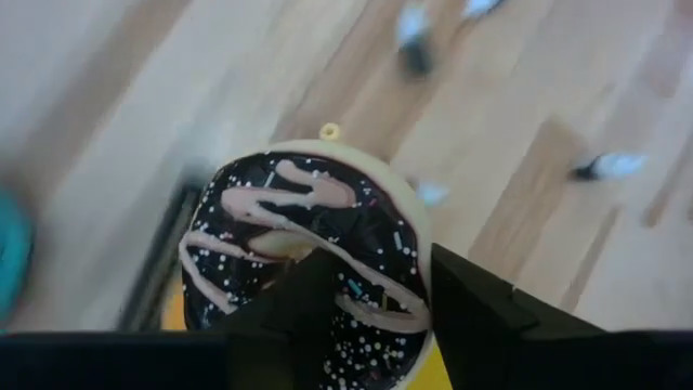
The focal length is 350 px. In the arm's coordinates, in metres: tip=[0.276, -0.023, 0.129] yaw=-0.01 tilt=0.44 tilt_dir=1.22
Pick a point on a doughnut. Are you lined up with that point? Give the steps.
Doughnut: pixel (292, 234)
Going straight down, the gripper lands at: (381, 259)
Gap right in the image ≈ -0.027 m
Gap up in the image ≈ 0.009 m
Image right, in the arm's axes = (cos(yaw), sin(yaw)) = (cos(-0.01), sin(-0.01)) = (1.000, -0.010)
Image up, in the arm's axes = (-sin(yaw), cos(yaw)) = (0.010, 1.000)
Move = gap right × image right + gap up × image up = -0.027 × (1.000, -0.010) + 0.009 × (0.010, 1.000) = (-0.027, 0.009) m
Target = tip + move = (0.276, -0.023) + (-0.027, 0.009) = (0.249, -0.014) m
Distance to move = √((-0.027)² + 0.009²) = 0.028 m
Lined up (within 0.02 m)? 0.028 ≥ 0.02, so no
